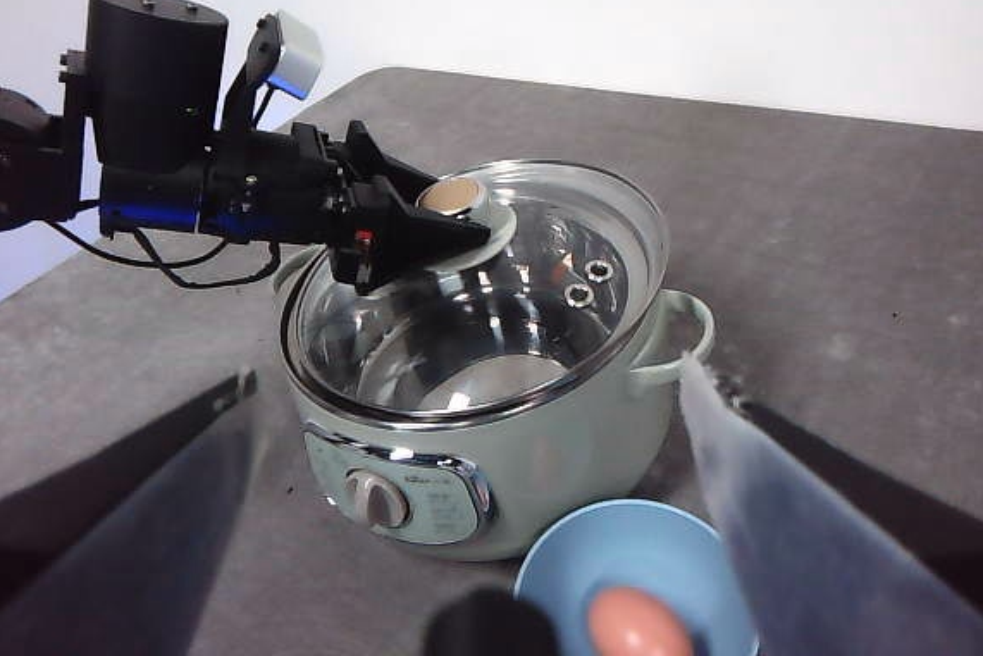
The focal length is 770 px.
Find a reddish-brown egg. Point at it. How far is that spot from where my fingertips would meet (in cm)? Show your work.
Where the fingertips would meet: at (477, 390), depth ~ 13.4 cm
Reddish-brown egg: at (632, 625), depth ~ 39.0 cm
Ahead = object depth - fingertip depth = 39.0 - 13.4 = 25.6 cm
Right of the fingertips ~ 7.7 cm
Down from the fingertips ~ 16.7 cm
Straight-line distance = sqrt(ahead**2 + right**2 + down**2) = sqrt(25.6**2 + 7.7**2 + 16.7**2) = 31.5 cm
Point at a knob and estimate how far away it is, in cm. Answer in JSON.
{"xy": [453, 195], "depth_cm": 45.1}
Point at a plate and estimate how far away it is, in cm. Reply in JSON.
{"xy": [558, 570], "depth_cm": 41.9}
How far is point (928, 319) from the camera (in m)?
0.559
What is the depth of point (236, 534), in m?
0.524
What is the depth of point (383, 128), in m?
0.991
